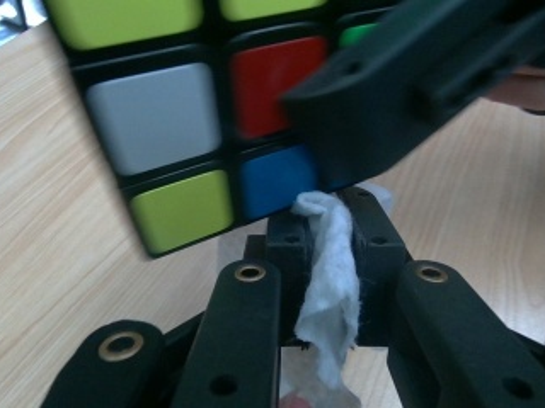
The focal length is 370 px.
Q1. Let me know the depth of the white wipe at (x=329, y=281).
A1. The z-distance from the camera to the white wipe at (x=329, y=281) is 86 mm.

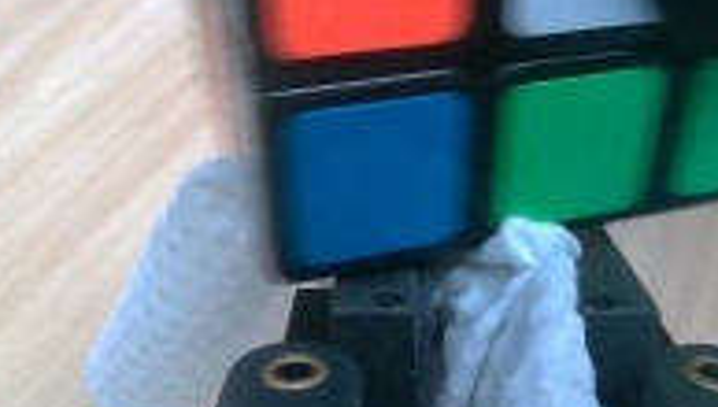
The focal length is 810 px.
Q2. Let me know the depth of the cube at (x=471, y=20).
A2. The z-distance from the camera to the cube at (x=471, y=20) is 62 mm.

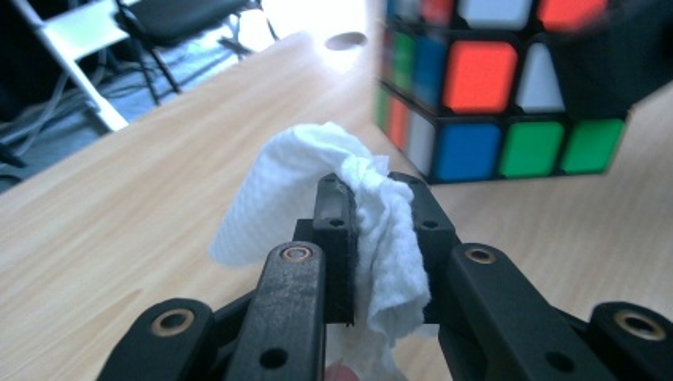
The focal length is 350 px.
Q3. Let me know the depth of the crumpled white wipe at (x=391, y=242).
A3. The z-distance from the camera to the crumpled white wipe at (x=391, y=242) is 79 mm.

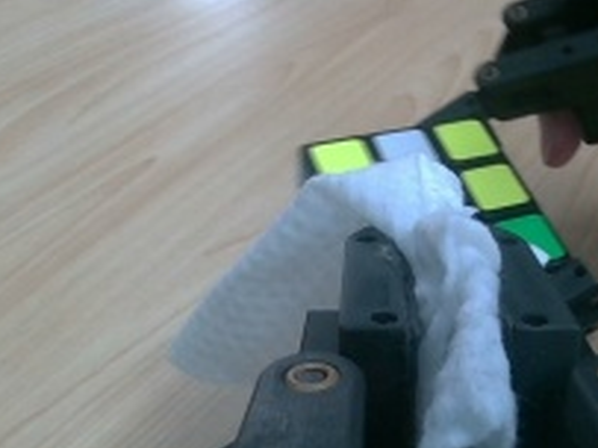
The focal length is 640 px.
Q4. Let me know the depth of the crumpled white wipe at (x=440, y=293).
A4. The z-distance from the camera to the crumpled white wipe at (x=440, y=293) is 86 mm.

